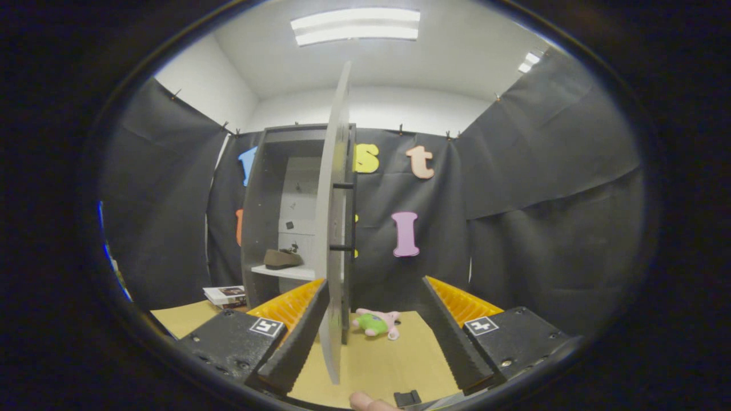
1. At what distance from the camera does the white shelf at column 285, row 273 appear? Tell me briefly.
Its depth is about 21.5 inches.
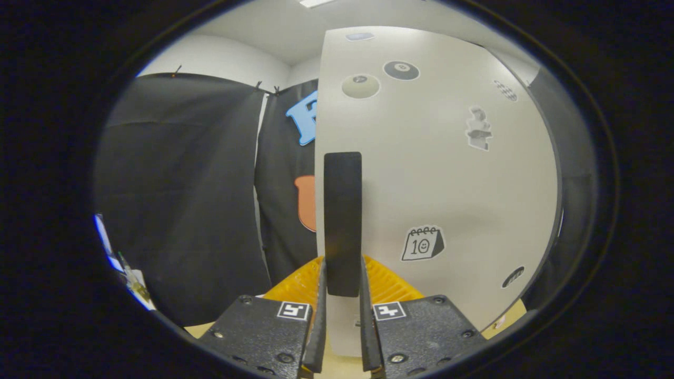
2. At what distance from the camera does the cabinet door at column 437, row 173 appear? Tell me briefly.
Its depth is about 7.0 inches.
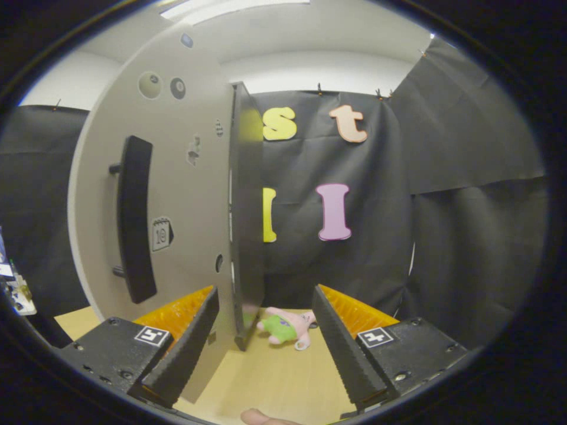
3. At what distance from the camera does point column 326, row 199 appear? Tell me briefly.
Its depth is about 35.6 inches.
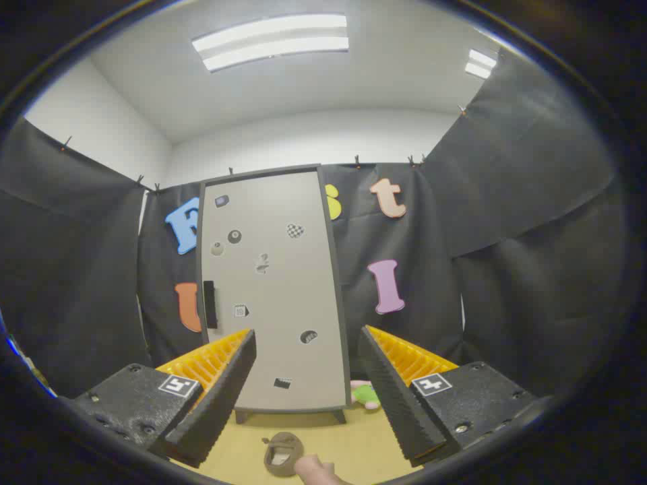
4. At what distance from the camera does the dark vertical handle at column 209, row 304 appear? Tell me briefly.
Its depth is about 20.9 inches.
